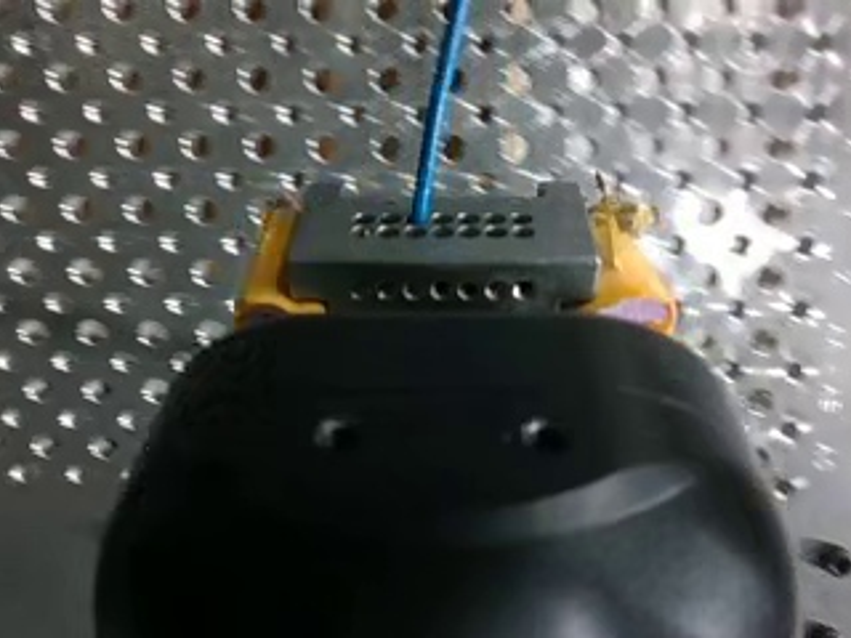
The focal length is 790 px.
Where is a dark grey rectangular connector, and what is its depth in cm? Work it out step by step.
Position in the image: (503, 253)
Opposite edges: (291, 247), (594, 247)
Apparent size = 594 − 291 = 303 px
True size ≈ 4.7 cm
Depth = focal length × true size ÷ apparent size = 790 × 4.7 ÷ 303 = 12.3 cm
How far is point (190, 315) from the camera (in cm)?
26.4
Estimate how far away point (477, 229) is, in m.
0.127
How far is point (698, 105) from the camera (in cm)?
24.4
